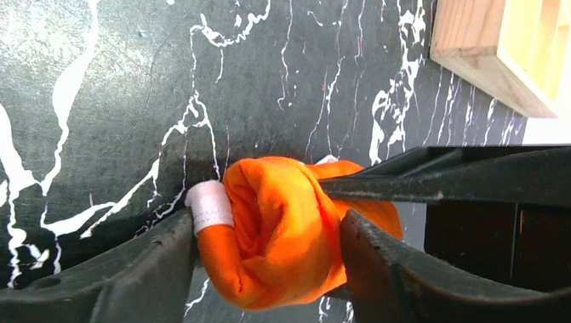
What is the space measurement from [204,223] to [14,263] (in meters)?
0.060

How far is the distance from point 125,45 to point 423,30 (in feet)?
0.783

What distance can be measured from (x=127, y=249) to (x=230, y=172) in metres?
0.056

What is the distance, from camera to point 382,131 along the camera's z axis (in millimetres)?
262

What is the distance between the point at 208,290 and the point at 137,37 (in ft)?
0.356

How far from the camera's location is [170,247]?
0.113 meters

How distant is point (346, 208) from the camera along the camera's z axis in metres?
0.156

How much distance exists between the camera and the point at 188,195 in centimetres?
14.4

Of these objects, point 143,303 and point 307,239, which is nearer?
point 143,303

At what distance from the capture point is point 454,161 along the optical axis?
17.8 cm

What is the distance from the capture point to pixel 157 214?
13.8 centimetres

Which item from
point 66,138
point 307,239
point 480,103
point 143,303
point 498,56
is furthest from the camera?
point 480,103

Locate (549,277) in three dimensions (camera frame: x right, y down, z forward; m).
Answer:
(0.106, 0.047, 0.149)

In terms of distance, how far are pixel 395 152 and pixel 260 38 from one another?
0.159 metres

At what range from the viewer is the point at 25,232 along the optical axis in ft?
0.344

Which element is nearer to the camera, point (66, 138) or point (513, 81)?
point (66, 138)

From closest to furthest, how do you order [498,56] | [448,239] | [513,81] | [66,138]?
[66,138]
[448,239]
[498,56]
[513,81]

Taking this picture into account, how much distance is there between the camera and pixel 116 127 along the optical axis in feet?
0.399

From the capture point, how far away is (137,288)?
8.5 cm

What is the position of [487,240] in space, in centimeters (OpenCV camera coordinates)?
(9.4, 3.7, 17.3)

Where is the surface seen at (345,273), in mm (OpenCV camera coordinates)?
(25, 47, 152)

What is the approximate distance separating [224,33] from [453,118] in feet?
0.951

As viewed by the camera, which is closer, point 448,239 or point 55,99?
point 55,99
